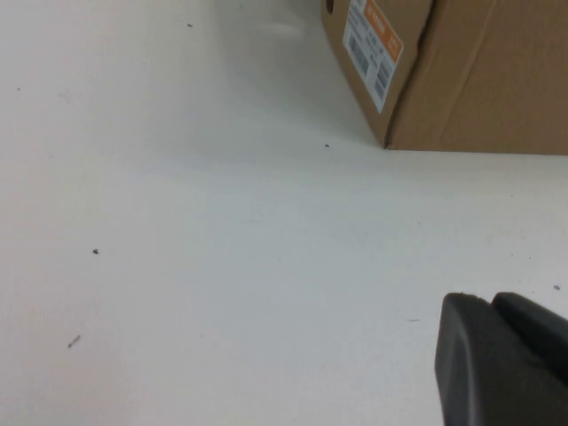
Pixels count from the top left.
**Can you tell how far the surface at (75, 130) is from the camera? A rough figure will do. Answer in a sentence.**
That's 0.33 m.

**Distance of the surface at (61, 374) from the lens? A rough figure will do. Answer in a sentence.**
The camera is 0.21 m from the surface at (61, 374).

**Farther one, the surface at (355, 54) or the surface at (432, 332)? Answer in a sentence.**
The surface at (355, 54) is more distant.

**I need to know: is the surface at (376, 185) nearer the camera than the surface at (540, 349) is?**
No.

**the depth at the surface at (91, 341)? A rough figure will do. Answer in a sentence.**
I'd estimate 0.23 m.

**Estimate the distance that separates the surface at (432, 332) and the surface at (376, 185). A rough figure will do. Tell me briefly.**
About 0.11 m, straight-line.

